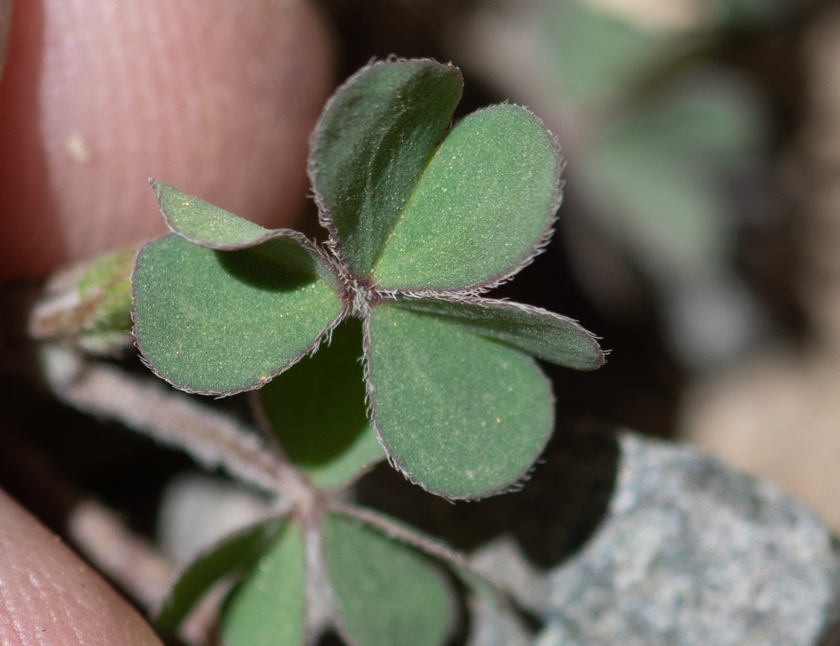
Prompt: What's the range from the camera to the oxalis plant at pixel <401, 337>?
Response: 4.4 centimetres

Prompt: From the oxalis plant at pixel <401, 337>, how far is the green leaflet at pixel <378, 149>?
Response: 0.7 centimetres

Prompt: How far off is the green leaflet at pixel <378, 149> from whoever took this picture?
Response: 4.1 centimetres

